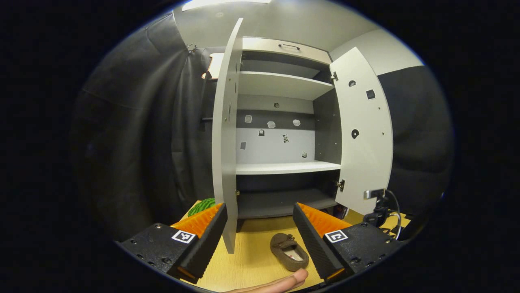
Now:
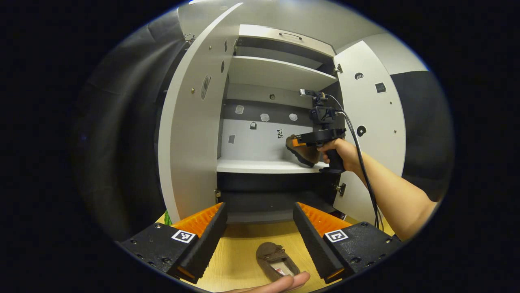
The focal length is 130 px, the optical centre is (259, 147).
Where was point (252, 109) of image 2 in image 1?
[259, 117]
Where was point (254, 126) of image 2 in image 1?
[262, 133]
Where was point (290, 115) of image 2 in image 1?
[293, 121]
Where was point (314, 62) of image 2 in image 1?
[312, 70]
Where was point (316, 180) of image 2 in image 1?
[318, 178]
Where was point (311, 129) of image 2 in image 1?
[313, 132]
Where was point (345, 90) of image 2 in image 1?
[340, 97]
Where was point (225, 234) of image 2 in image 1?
[242, 227]
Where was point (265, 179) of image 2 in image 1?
[275, 179]
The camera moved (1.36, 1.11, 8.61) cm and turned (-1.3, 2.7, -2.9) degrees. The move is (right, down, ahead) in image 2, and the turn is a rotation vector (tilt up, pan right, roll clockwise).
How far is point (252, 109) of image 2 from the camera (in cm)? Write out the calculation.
Match in image 1: (259, 117)
Lens distortion: too large to triangulate
Depth by eye: about 64.2 cm
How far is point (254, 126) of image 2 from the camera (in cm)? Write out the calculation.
Match in image 1: (262, 133)
Lens distortion: small
Without the rotation = (262, 133) rotated by (1.3, -2.7, 2.9) degrees = (257, 130)
Disparity in y = 130 - 126 = 4 px, too small to triangulate
Depth by eye: about 65.2 cm
